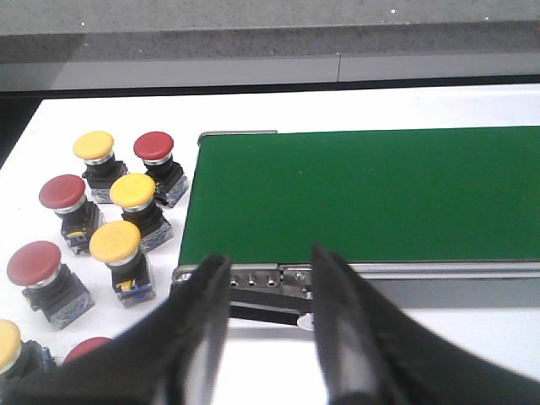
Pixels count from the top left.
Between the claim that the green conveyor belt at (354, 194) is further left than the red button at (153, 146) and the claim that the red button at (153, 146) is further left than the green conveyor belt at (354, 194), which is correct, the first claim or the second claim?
the second claim
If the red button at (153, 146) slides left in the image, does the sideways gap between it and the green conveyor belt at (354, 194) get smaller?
no
